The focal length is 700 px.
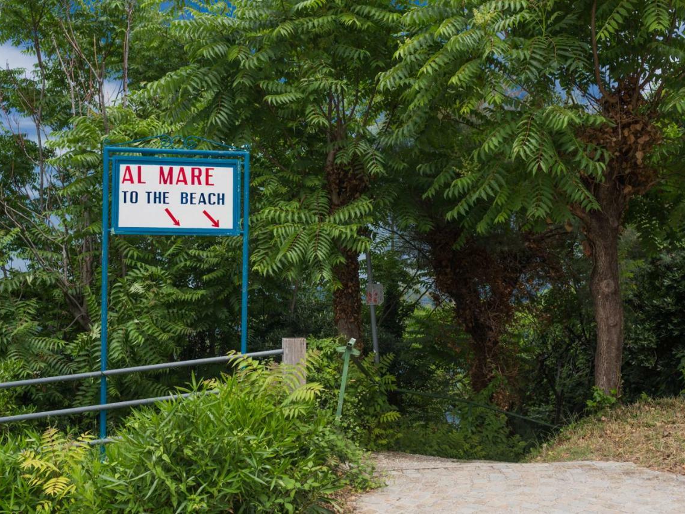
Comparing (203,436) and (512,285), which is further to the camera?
(512,285)

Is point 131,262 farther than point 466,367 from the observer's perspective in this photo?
No

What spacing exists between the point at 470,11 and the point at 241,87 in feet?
11.4

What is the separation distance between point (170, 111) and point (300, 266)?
11.1 ft

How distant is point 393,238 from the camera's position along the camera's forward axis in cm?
1457

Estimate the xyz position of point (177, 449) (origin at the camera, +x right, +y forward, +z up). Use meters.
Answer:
(-1.14, 4.82, -1.32)

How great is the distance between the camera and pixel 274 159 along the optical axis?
1190cm

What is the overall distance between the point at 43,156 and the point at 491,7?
34.0ft

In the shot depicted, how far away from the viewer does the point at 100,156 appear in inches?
426

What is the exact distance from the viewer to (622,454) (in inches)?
318

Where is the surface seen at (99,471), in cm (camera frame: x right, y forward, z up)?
(-170, 491, -150)

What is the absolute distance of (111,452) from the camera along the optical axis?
197 inches

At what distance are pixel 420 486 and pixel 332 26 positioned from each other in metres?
6.77

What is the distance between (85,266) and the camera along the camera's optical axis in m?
12.0

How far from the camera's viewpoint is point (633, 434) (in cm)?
868

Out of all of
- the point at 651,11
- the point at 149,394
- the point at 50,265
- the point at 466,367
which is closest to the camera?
the point at 651,11

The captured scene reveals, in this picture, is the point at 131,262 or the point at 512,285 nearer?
the point at 131,262

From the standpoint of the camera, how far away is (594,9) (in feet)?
30.7

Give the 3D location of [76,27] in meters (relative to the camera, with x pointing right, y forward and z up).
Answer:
(-5.60, 14.74, 4.83)

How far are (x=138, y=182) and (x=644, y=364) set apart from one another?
34.4 ft

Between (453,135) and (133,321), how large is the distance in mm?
5910

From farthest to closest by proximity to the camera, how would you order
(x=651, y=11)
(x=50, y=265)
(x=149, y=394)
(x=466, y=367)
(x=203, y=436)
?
(x=466, y=367)
(x=50, y=265)
(x=149, y=394)
(x=651, y=11)
(x=203, y=436)

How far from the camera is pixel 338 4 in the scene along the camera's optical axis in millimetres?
10531
